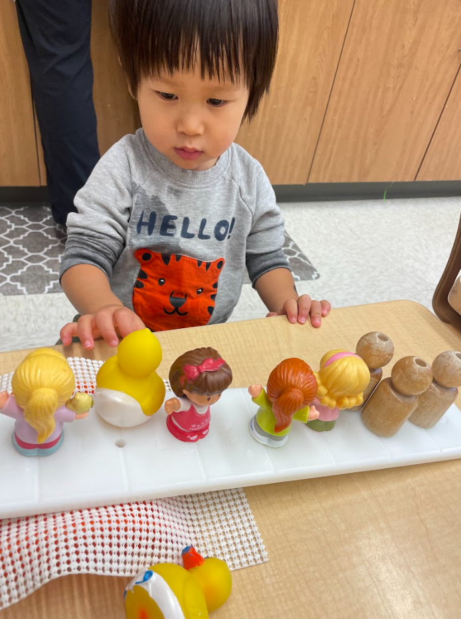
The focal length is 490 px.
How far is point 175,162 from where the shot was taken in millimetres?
690

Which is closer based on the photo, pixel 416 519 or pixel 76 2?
pixel 416 519

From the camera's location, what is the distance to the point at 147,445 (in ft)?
1.43

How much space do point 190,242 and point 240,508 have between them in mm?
436

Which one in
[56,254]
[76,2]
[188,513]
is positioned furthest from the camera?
[56,254]

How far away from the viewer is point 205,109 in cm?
54

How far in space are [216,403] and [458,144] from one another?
2086 millimetres

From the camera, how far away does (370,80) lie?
184cm

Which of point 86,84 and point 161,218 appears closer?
point 161,218

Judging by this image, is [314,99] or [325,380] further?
[314,99]

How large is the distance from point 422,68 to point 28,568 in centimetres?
208

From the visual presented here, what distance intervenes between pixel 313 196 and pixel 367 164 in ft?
0.86

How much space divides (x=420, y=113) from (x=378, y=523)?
196cm

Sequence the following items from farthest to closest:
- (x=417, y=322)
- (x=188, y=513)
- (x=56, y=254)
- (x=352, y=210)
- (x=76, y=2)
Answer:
(x=352, y=210) → (x=56, y=254) → (x=76, y=2) → (x=417, y=322) → (x=188, y=513)

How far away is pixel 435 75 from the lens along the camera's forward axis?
1897 mm

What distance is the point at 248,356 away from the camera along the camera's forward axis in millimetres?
593

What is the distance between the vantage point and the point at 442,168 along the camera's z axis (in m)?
2.22

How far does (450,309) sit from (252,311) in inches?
30.0

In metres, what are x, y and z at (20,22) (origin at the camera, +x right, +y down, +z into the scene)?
(-0.59, -0.81, 1.38)

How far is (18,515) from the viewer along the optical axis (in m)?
0.36

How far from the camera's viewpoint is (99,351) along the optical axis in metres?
0.56

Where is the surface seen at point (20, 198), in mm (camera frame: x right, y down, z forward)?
(-780, -410, 1809)

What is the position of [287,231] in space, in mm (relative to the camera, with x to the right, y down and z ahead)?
(222, -304, 1901)
